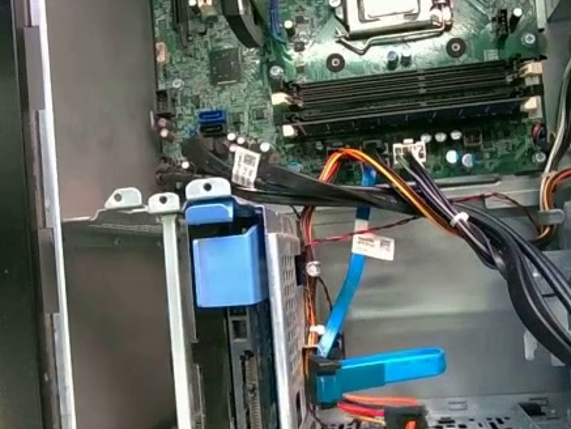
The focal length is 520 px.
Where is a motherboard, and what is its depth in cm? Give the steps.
Pixel: (303, 46)
Edge pixels: (156, 56), (540, 56)
Size in pixels = 540 − 156 = 384 px
Actual size ≈ 24.1 cm
Distance = focal length × actual size / size in pixels = 520 × 24.1 / 384 = 32.6 cm
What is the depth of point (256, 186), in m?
0.27
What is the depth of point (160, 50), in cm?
33.8
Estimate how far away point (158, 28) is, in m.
0.34
